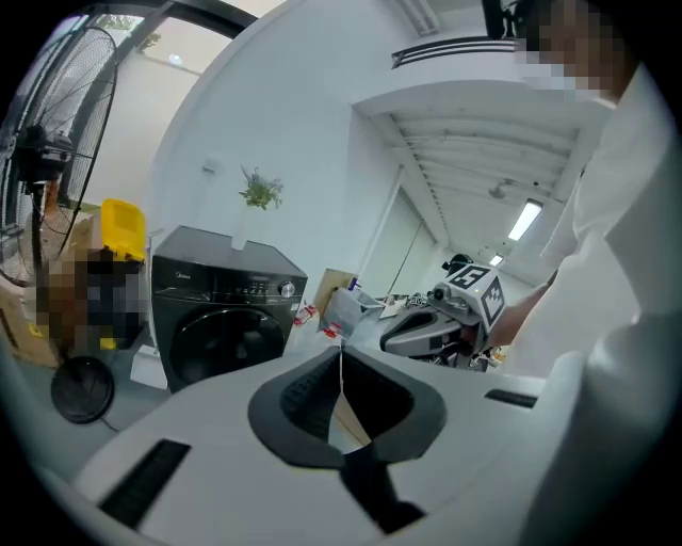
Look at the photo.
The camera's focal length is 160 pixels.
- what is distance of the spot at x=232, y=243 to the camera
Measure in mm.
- 648 mm.
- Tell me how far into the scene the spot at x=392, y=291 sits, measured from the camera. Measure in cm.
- 354.3 cm.
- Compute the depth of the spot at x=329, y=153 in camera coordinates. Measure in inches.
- 47.6 in.
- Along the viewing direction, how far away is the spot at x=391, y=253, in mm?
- 2769 mm.
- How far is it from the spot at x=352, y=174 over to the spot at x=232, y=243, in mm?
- 1307 mm.
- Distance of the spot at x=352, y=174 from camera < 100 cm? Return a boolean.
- False
